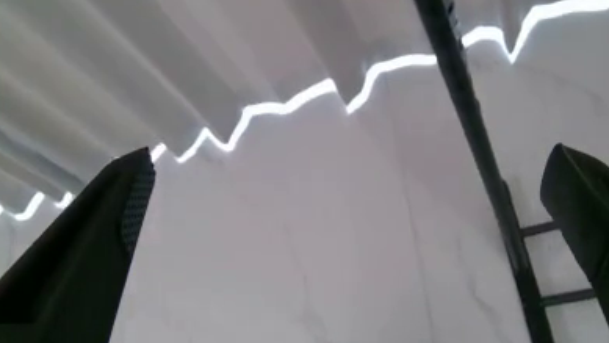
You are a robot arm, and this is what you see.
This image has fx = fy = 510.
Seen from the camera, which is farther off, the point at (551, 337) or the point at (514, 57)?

The point at (514, 57).

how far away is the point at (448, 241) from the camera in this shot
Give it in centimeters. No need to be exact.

102cm.

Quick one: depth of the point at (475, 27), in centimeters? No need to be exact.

120cm.

